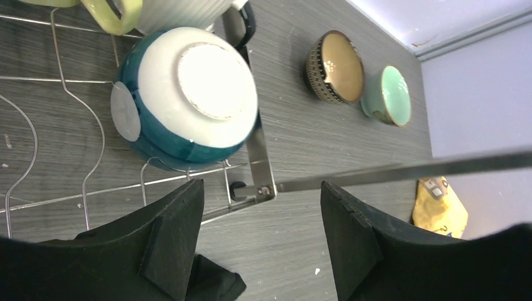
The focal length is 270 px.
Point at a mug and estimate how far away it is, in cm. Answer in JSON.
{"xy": [384, 103], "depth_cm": 46.9}
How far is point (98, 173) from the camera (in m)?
0.229
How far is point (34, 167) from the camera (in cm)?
20.3
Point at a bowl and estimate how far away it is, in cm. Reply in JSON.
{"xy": [333, 74], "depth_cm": 38.8}
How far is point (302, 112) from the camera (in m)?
0.415
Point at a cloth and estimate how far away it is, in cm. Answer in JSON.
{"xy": [440, 214], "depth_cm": 58.0}
